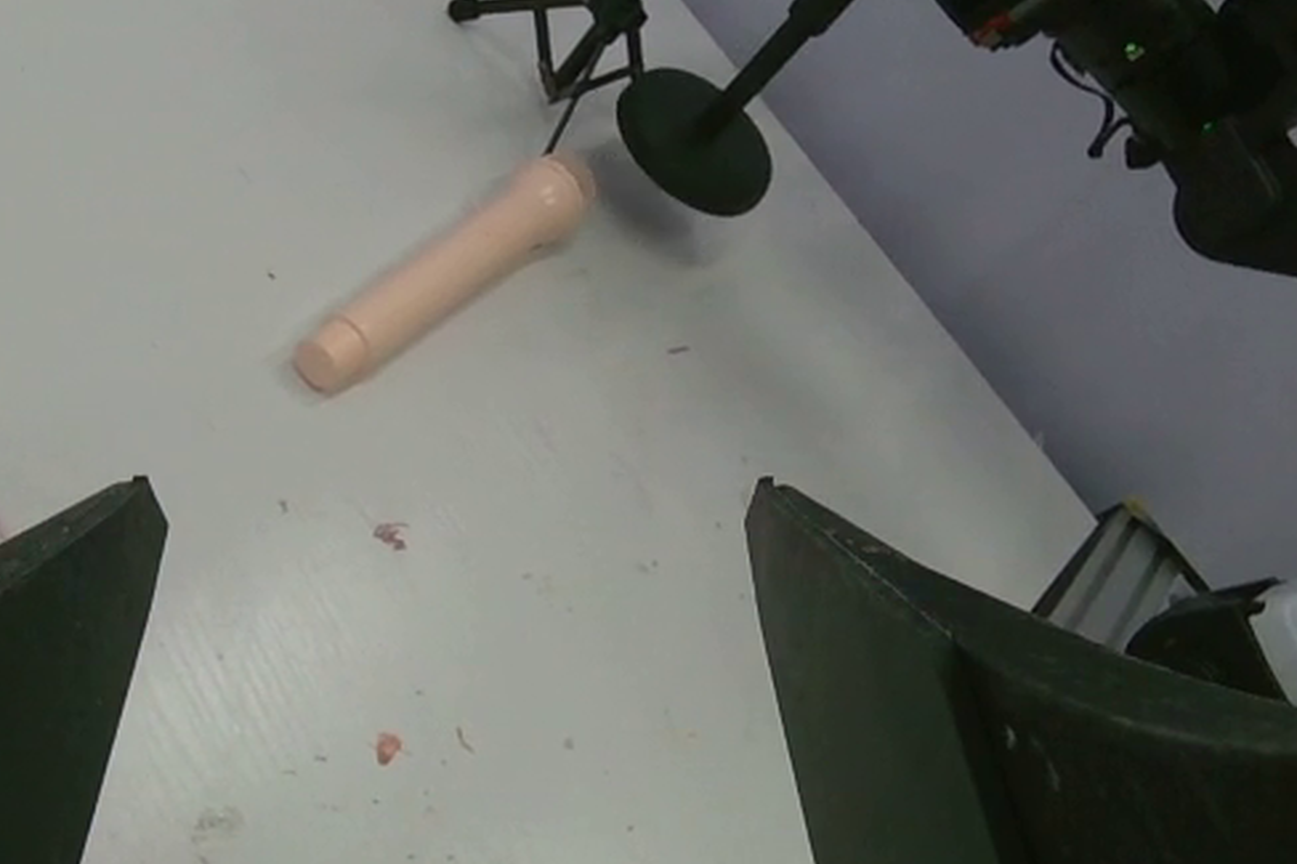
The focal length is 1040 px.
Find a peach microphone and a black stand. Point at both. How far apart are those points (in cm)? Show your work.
Peach microphone: at (546, 200), depth ≈ 58.1 cm
Black stand: at (609, 1), depth ≈ 63.8 cm
Offset in the image plane ≈ 13.9 cm
Depth offset = 63.8 - 58.1 = 5.7 cm
Distance = √(offset in the image plane² + depth offset²) = √(13.9² + 5.7²) = 15.0 cm
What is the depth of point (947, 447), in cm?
73.8
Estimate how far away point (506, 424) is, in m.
0.531
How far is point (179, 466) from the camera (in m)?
0.424
